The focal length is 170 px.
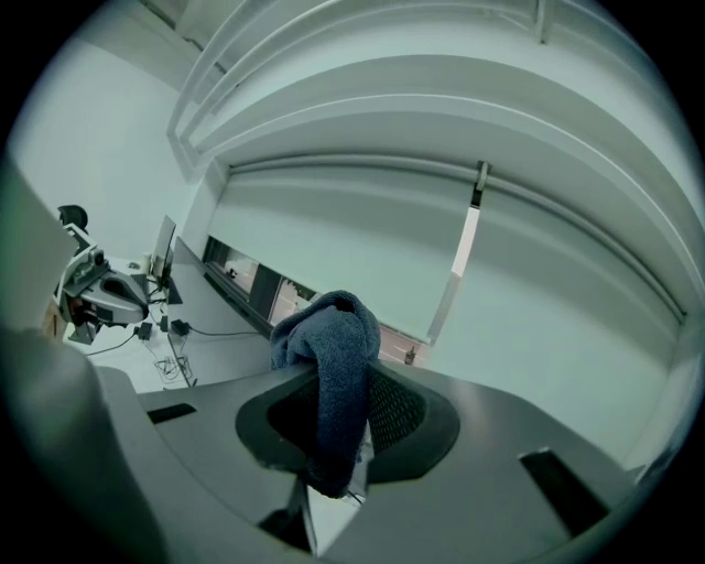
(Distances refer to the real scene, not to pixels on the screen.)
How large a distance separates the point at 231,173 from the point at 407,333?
1773 mm

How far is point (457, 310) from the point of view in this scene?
1.491 feet

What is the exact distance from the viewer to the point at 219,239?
3.410 feet

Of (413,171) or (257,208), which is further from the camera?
(257,208)

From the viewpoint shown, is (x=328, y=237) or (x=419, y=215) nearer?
(x=419, y=215)

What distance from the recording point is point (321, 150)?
68.2 centimetres

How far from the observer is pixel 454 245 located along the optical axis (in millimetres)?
477

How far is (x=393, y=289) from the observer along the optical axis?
538mm

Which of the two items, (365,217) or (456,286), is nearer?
(456,286)

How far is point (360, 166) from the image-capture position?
0.638 meters

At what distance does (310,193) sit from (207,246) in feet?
3.907

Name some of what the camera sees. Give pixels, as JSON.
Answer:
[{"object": "dark blue cloth", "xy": [329, 342]}]

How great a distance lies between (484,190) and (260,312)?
1.154m

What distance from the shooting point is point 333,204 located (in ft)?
2.195

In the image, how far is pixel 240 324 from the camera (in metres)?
0.831

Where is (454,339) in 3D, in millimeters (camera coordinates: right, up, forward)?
(314, -187, 447)

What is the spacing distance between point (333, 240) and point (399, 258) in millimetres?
268

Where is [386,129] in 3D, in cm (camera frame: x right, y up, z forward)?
(11.8, 51.9, 45.6)
